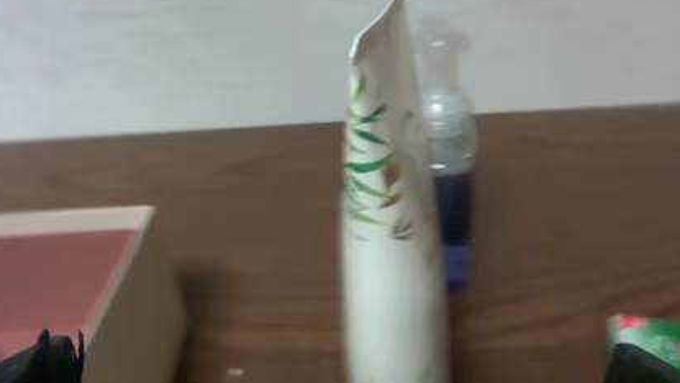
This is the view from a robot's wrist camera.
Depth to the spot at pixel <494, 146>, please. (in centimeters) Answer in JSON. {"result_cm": 53.5}
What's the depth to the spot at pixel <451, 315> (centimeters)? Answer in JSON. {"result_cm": 34.1}
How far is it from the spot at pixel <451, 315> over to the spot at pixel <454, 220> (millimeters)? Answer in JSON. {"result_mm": 61}
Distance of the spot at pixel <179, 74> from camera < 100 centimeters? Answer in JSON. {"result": true}
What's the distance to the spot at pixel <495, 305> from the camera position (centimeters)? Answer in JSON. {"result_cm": 34.5}
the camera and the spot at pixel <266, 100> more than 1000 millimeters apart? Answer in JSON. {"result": false}
